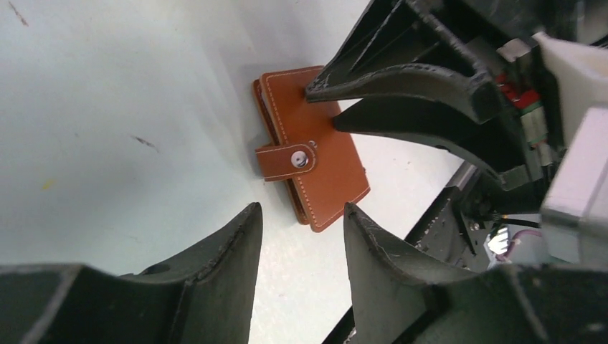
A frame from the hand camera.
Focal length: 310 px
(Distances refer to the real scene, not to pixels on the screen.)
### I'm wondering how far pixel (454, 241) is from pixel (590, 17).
0.28 meters

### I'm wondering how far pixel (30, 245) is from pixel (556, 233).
0.19 meters

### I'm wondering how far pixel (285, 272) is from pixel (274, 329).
0.03 meters

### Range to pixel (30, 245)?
0.12 meters

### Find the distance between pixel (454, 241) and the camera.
0.35 meters

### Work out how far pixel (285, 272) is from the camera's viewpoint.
0.20 meters

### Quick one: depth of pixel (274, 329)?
0.19 meters

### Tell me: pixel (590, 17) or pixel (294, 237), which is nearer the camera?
pixel (590, 17)

